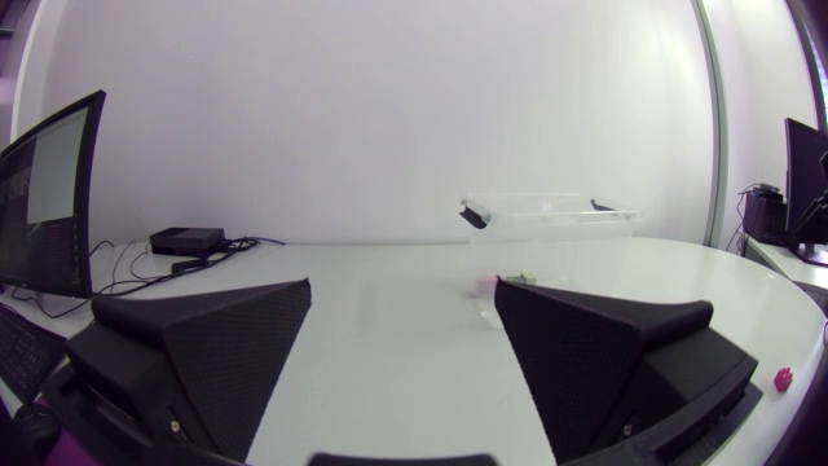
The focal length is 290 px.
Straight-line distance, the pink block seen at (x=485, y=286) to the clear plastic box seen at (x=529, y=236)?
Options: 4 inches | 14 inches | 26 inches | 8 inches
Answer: 4 inches
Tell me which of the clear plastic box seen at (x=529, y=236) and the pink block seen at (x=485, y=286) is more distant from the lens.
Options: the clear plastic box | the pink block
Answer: the pink block
